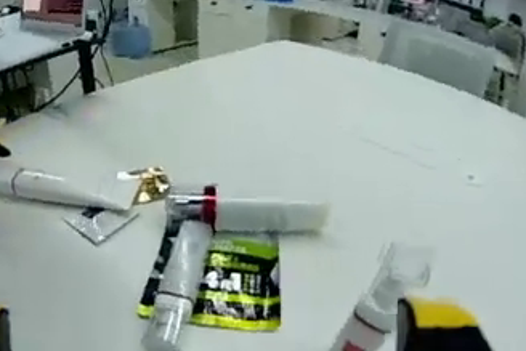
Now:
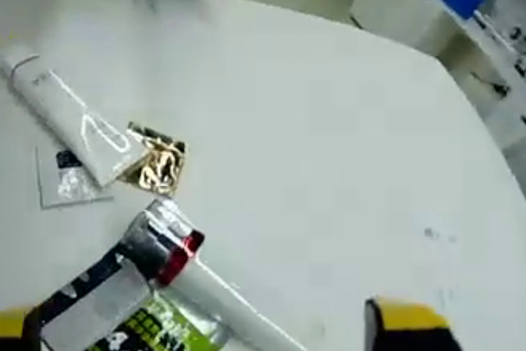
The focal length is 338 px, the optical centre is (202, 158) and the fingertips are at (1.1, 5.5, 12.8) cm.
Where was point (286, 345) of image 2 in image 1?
[316, 208]
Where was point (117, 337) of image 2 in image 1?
[210, 276]
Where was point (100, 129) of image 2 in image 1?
[104, 180]
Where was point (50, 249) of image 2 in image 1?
[121, 262]
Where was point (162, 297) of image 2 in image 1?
[217, 239]
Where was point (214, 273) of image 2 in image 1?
[238, 198]
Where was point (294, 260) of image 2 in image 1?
[279, 183]
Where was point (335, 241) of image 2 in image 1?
[296, 160]
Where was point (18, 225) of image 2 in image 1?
[88, 263]
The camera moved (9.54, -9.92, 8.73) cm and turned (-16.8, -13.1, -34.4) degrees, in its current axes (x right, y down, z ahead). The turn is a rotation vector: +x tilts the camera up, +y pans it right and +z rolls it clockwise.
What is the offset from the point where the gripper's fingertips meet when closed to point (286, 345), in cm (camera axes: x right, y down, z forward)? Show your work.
In image 1: (316, 208)
Lens distortion: too large to triangulate
Depth by eye ≈ 21.4 cm
Right of the camera ≈ 6.1 cm
Down from the camera ≈ 13.7 cm
Offset = (right, down, depth) − fingertips = (6.1, 13.7, 21.4) − (1.1, 5.5, 12.8) = (5.0, 8.2, 8.6) cm
Between the fingers? no
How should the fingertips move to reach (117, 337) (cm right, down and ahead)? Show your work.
In image 1: (210, 276)
Lens distortion: too large to triangulate
Depth by eye ≈ 21.0 cm
Right of the camera ≈ -6.0 cm
Down from the camera ≈ 12.7 cm
Offset = (right, down, depth) − fingertips = (-6.0, 12.7, 21.0) − (1.1, 5.5, 12.8) = (-7.1, 7.2, 8.2) cm
Between the fingers? no
